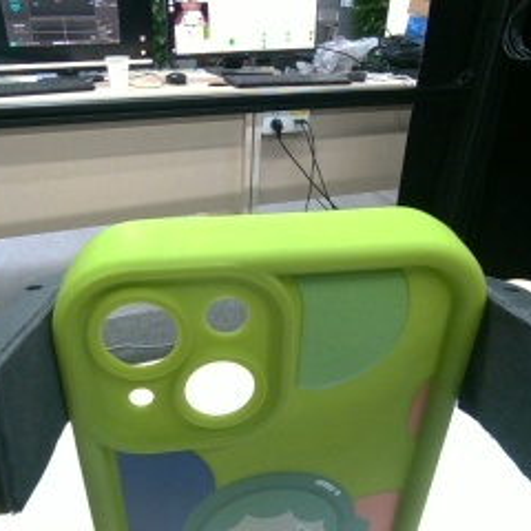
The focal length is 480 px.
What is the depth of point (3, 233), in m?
1.528
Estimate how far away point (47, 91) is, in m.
1.421
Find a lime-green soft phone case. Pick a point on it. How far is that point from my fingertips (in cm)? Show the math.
Where the fingertips would meet: at (265, 297), depth ≈ 11.4 cm
Lime-green soft phone case: at (266, 425), depth ≈ 9.1 cm
Forward = object depth − fingertip depth = 9.1 − 11.4 = -2.3 cm
Right of the fingertips ≈ -0.2 cm
Down from the fingertips ≈ 2.3 cm
Distance = √(forward² + right² + down²) = √((-2.3)² + (-0.2)² + 2.3²) = 3.3 cm
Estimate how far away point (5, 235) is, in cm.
153.2
